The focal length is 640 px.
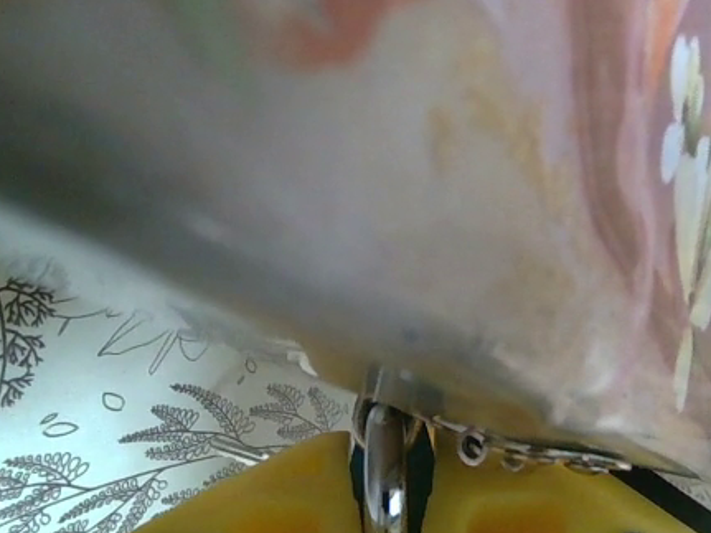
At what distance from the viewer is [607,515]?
0.068 meters

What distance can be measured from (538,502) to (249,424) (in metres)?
0.096

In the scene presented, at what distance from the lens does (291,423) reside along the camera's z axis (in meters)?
0.168

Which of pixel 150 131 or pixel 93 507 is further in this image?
pixel 93 507

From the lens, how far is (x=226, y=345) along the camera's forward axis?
0.472ft

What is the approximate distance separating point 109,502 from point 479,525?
8.5 centimetres

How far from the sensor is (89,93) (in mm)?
56

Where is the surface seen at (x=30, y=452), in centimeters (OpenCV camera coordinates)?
(-5.6, 3.2, 11.4)

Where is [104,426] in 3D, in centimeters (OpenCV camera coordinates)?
(-4.7, 3.0, 12.4)

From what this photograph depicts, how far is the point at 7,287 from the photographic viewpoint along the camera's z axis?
4.08 inches

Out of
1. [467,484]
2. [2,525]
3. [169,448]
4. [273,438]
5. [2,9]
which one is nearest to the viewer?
[2,9]

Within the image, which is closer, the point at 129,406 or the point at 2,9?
the point at 2,9

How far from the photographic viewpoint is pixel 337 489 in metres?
0.076

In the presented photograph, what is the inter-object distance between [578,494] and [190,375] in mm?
88

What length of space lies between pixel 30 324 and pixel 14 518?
0.114ft

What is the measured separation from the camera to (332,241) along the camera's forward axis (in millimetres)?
62

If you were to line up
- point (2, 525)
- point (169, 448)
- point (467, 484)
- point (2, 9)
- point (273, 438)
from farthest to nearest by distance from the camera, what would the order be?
point (273, 438) → point (169, 448) → point (2, 525) → point (467, 484) → point (2, 9)

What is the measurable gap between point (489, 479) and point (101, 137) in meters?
0.057

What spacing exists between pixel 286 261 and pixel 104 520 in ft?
0.309

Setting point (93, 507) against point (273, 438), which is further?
point (273, 438)

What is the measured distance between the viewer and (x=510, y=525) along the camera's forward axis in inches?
2.91

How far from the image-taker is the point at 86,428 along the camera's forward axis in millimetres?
121

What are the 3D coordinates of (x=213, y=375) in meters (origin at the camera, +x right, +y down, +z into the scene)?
(-0.031, 0.024, 0.143)
